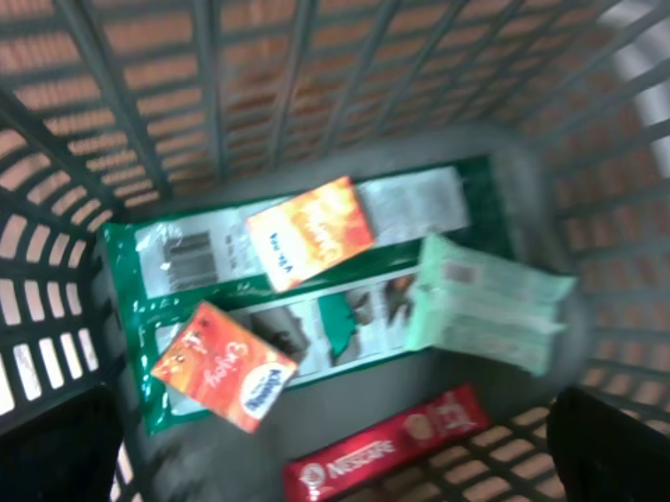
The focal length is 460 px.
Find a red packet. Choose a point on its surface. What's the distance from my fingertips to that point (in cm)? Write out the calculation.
Where the fingertips would meet: at (326, 411), depth ≈ 9.5 cm
Red packet: at (221, 364), depth ≈ 27.6 cm
Ahead = object depth - fingertip depth = 27.6 - 9.5 = 18.1 cm
Right of the fingertips ≈ -6.6 cm
Down from the fingertips ≈ 3.5 cm
Distance = √(ahead² + right² + down²) = √(18.1² + (-6.6)² + 3.5²) = 19.6 cm
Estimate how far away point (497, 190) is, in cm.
37.2
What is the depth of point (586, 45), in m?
0.28
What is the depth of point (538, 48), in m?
0.27
